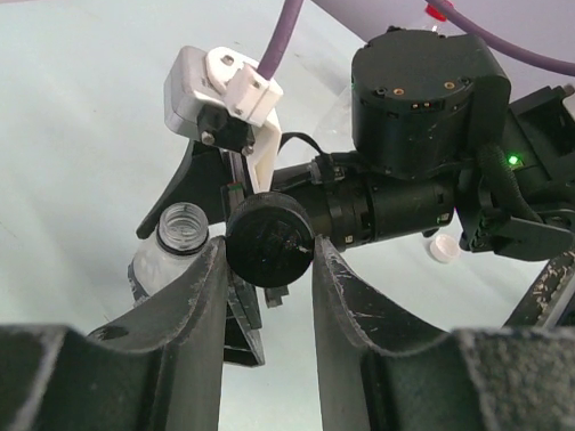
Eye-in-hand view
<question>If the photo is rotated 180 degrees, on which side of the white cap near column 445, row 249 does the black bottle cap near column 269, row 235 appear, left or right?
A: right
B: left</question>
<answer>A</answer>
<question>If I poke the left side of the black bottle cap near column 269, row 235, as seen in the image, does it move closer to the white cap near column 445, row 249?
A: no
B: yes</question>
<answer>B</answer>
